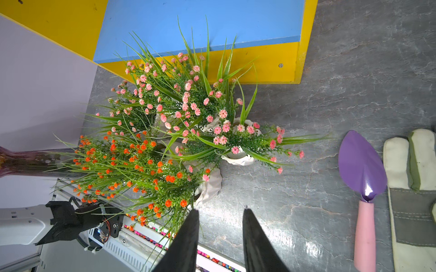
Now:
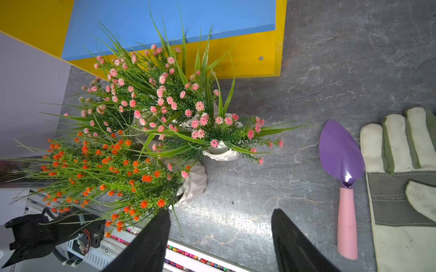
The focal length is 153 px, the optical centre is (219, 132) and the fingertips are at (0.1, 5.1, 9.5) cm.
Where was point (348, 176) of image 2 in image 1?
[368, 190]
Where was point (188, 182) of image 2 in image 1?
[205, 183]
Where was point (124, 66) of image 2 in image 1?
[154, 74]
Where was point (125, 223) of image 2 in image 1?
[147, 219]
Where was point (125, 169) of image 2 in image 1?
[148, 167]
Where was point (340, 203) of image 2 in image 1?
[358, 216]
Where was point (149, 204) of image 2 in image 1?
[173, 203]
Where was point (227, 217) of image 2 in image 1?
[240, 220]
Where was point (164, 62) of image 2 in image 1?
[188, 69]
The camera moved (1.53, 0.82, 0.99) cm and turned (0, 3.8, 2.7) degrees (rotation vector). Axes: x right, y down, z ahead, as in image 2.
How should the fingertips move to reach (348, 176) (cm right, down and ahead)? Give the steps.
Same point in image 1: (368, 190)
Lens distortion: small
With the camera's turn undone = (368, 190) rotated by (0, -3.8, -2.7) degrees = (352, 180)
Shift in x = 352 - 348 = 4 px, too small to triangulate
Estimated depth ≈ 24.7 cm
Right of the camera ≈ 20.9 cm
Down from the camera ≈ 6.7 cm
Offset = (right, down, depth) - fingertips = (20.9, 6.7, 24.7) - (0.1, 5.1, 9.5) = (20.8, 1.6, 15.2) cm
Between the fingers? no
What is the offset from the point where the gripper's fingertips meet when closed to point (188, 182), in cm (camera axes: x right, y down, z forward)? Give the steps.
Same point in image 1: (205, 183)
Lens distortion: small
With the camera's turn undone = (205, 183) rotated by (0, -3.8, -2.7) degrees = (197, 184)
Shift in x = 197 - 188 = 9 px, too small to triangulate
Estimated depth ≈ 28.3 cm
Right of the camera ≈ -5.6 cm
Down from the camera ≈ 8.7 cm
Offset = (right, down, depth) - fingertips = (-5.6, 8.7, 28.3) - (0.1, 5.1, 9.5) = (-5.7, 3.6, 18.8) cm
Between the fingers? no
